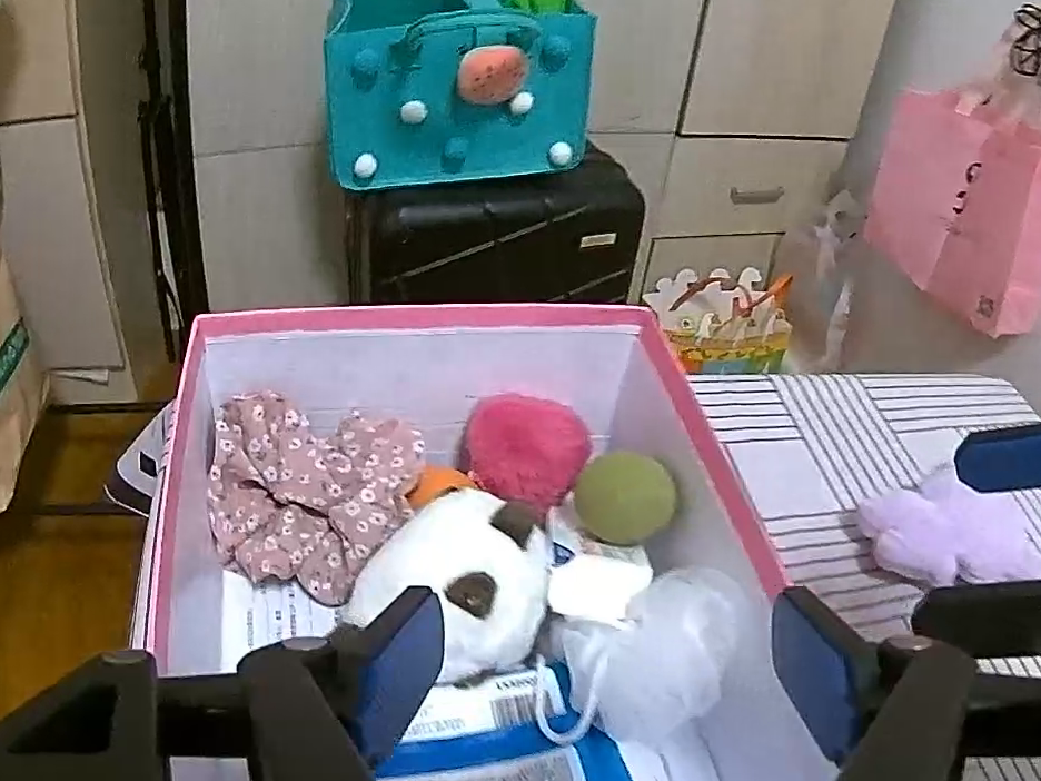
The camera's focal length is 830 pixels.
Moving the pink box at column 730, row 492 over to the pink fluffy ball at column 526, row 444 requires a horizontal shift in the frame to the left.
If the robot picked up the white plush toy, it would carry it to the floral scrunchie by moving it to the left in the frame.
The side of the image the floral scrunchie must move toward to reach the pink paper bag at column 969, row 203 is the right.
